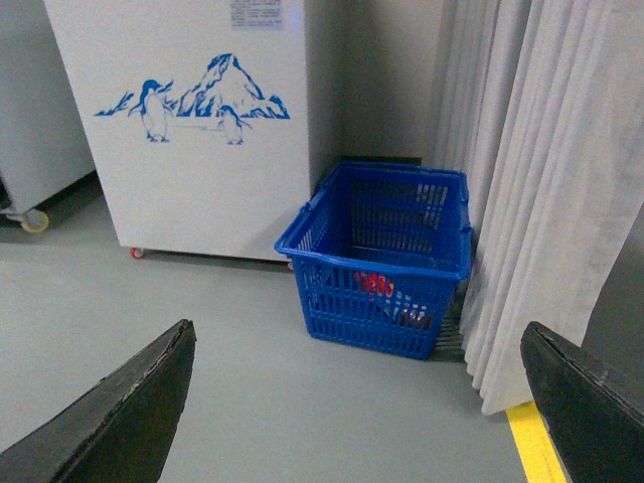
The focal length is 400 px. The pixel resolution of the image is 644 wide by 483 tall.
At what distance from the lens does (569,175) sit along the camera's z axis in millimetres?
438

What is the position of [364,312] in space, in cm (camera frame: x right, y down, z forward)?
(8.0, 12.5, 76.0)

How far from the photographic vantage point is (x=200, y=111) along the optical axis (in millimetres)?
796

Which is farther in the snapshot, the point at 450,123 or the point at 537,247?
the point at 450,123

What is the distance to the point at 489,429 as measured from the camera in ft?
2.194

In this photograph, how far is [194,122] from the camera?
0.809 meters

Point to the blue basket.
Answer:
(362, 263)

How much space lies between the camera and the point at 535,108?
1.618 ft

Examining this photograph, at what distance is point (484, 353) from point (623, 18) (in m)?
0.478

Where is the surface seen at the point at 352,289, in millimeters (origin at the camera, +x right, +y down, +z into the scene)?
(56, 79, 739)

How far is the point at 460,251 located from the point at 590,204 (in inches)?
10.88

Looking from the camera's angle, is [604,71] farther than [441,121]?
No

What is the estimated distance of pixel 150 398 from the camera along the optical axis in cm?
7.9

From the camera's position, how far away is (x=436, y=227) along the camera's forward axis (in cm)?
102.1

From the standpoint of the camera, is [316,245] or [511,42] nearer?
[511,42]

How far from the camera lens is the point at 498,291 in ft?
1.965

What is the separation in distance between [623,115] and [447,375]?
0.545m

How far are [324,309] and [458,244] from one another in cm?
28.2
